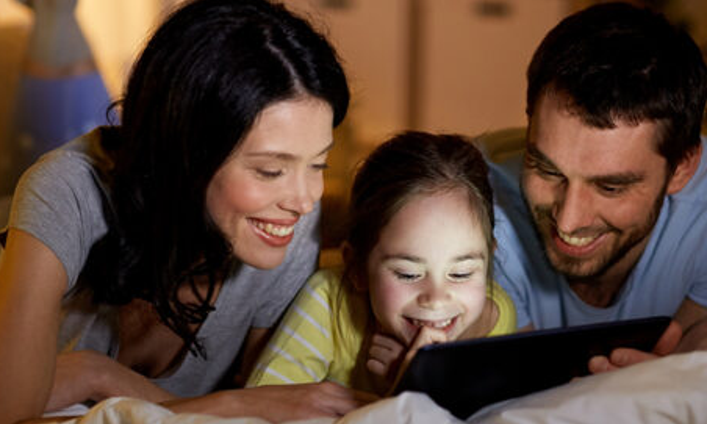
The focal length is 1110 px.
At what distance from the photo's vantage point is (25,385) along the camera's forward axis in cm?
127

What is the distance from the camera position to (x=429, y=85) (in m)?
3.98

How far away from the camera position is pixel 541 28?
392cm

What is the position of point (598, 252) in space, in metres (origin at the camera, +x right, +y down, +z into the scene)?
(0.32, 0.05, 1.44)

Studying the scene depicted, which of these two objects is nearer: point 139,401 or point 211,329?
point 139,401

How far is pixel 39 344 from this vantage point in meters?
1.27

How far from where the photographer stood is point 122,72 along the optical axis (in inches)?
132

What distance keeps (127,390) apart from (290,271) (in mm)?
273

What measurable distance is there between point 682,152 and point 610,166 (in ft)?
0.43

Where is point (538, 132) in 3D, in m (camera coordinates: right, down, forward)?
(0.23, -0.10, 1.39)

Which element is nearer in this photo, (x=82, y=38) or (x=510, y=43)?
(x=82, y=38)

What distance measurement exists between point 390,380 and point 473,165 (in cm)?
29

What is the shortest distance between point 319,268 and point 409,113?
2532 millimetres

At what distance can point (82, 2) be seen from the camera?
3160 millimetres

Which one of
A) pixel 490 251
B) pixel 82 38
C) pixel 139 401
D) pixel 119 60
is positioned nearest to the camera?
pixel 139 401

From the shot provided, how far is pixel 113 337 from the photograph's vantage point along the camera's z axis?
5.08 ft

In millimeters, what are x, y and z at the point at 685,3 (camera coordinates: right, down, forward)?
(1314, -823, 4331)

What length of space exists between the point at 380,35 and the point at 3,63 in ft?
5.10

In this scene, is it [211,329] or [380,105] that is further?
[380,105]

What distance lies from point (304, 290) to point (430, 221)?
9.6 inches

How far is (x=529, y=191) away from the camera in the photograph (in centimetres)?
143

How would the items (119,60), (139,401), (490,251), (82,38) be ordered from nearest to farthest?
1. (139,401)
2. (490,251)
3. (82,38)
4. (119,60)

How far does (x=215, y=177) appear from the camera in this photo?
1.32m
